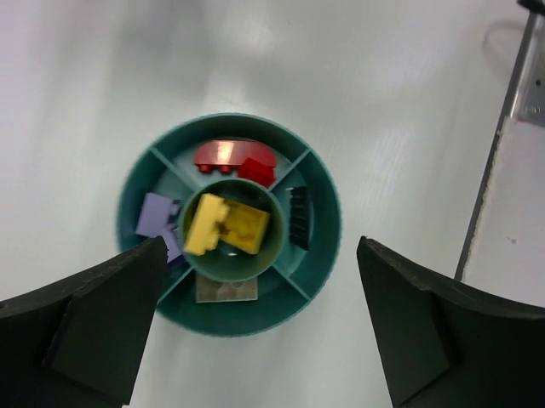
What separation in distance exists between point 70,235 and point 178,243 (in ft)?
0.435

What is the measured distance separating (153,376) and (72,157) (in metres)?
0.211

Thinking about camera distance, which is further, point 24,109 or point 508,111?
point 508,111

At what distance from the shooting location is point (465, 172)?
1.113ft

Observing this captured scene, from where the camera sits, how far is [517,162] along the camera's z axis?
0.341 meters

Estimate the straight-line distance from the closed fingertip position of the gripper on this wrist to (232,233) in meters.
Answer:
0.069

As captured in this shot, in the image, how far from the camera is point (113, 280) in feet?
0.335

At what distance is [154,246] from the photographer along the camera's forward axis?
13.7 centimetres

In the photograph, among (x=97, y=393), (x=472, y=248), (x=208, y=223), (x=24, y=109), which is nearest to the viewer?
(x=97, y=393)

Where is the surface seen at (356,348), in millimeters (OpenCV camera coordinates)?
(80, 142, 328)

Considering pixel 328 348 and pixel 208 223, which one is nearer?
pixel 208 223

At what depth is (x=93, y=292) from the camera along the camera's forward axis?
9.1 cm

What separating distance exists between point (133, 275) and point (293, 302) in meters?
0.147

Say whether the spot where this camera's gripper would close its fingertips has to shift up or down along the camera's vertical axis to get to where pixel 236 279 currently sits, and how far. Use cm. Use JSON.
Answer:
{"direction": "down", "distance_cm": 2.6}

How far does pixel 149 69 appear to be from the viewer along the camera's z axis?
0.299m

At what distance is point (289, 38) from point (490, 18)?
0.211 m

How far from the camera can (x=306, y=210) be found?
0.257 meters

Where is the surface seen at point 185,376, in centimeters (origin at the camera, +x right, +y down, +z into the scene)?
(-8.4, 16.1, 30.8)

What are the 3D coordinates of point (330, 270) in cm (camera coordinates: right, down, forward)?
(3.8, 4.6, 22.9)

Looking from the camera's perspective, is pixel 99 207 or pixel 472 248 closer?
pixel 99 207

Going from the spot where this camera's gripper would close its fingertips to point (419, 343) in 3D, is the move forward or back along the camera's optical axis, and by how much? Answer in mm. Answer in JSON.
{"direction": "back", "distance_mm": 62}

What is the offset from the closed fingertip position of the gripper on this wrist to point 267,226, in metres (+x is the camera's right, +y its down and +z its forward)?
(0.002, -0.004, 0.070)

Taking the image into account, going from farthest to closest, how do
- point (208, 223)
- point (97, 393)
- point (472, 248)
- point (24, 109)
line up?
point (472, 248) → point (24, 109) → point (208, 223) → point (97, 393)

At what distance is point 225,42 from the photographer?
1.006 ft

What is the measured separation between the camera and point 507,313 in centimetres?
6.1
